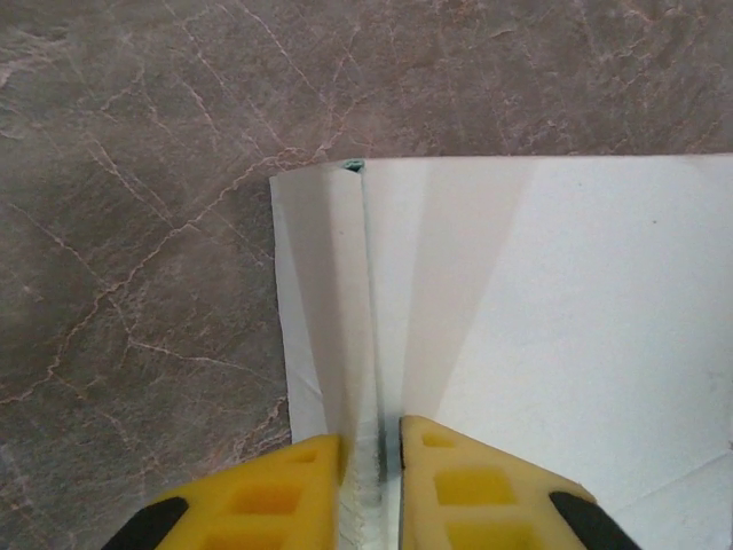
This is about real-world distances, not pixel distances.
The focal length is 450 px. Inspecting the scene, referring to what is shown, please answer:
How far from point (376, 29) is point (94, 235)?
8.9 centimetres

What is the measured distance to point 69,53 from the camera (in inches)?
3.61

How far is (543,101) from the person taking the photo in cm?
15.6

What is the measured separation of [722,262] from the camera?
0.145 metres

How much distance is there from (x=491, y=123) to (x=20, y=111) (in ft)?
0.412

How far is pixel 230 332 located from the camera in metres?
0.115

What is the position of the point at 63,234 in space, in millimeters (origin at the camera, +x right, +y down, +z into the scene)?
(-63, -9, 95)

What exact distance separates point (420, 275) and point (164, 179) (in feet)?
0.205

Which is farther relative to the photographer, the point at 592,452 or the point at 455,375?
the point at 592,452

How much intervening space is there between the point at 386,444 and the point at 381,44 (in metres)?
0.104

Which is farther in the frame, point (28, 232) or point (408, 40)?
point (408, 40)

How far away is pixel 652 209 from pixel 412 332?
0.269 ft

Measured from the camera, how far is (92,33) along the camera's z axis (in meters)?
0.093

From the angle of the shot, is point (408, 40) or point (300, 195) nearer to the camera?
point (300, 195)

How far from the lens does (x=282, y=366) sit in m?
0.123

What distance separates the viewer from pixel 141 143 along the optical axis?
0.328 feet

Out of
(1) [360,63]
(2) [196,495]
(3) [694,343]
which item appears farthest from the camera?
(3) [694,343]

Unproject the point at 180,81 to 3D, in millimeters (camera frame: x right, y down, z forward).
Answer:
(-41, -44, 102)

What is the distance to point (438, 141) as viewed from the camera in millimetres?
137

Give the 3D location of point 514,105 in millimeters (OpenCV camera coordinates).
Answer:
(51, -57, 150)

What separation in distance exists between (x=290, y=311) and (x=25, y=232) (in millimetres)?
58

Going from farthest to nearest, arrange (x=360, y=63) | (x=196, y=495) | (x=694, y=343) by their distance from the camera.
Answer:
(x=694, y=343)
(x=360, y=63)
(x=196, y=495)

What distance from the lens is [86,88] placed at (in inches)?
3.70
